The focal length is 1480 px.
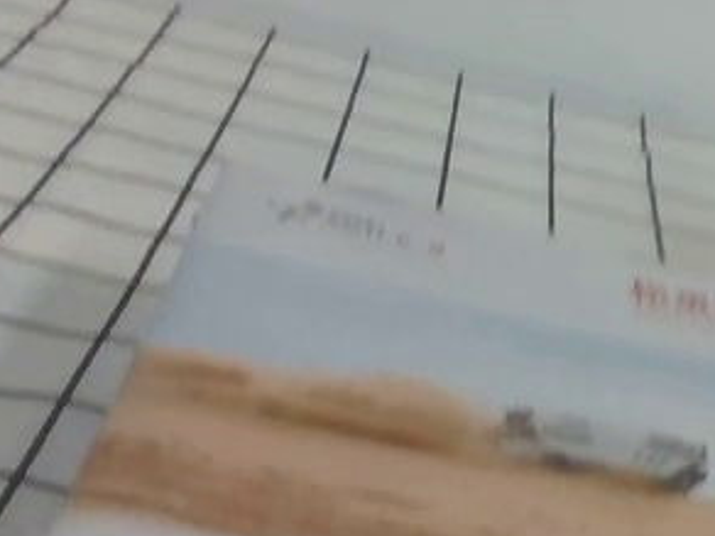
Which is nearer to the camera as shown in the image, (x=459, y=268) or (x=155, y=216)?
(x=459, y=268)

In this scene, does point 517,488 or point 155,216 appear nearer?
point 517,488

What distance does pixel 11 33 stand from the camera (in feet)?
2.32

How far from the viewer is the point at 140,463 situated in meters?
0.31

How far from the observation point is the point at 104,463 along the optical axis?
0.30 metres

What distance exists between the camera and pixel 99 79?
677 mm

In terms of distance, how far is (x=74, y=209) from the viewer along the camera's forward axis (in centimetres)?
55.7

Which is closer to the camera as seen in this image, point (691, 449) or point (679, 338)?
point (691, 449)

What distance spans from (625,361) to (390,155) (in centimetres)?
28.7

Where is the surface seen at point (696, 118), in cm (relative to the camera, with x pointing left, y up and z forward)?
(-17.9, 8.0, 77.5)

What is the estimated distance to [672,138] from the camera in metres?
0.76

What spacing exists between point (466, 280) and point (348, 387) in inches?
3.08

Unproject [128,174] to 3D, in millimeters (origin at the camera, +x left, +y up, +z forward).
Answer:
(88, 36, 592)

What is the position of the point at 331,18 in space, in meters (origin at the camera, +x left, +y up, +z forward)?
(0.013, 0.128, 0.775)

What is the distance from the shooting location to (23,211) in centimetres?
54.8

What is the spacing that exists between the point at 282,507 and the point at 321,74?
461 mm

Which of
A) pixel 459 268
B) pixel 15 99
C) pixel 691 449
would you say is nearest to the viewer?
pixel 691 449

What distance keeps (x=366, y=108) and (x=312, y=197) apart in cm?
27.4

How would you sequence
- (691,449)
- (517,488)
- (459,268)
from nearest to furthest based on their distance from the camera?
(517,488), (691,449), (459,268)

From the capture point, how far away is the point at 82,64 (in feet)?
2.26

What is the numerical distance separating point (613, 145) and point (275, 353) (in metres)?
0.41

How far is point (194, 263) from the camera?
38.9 centimetres

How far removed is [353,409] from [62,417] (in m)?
0.12
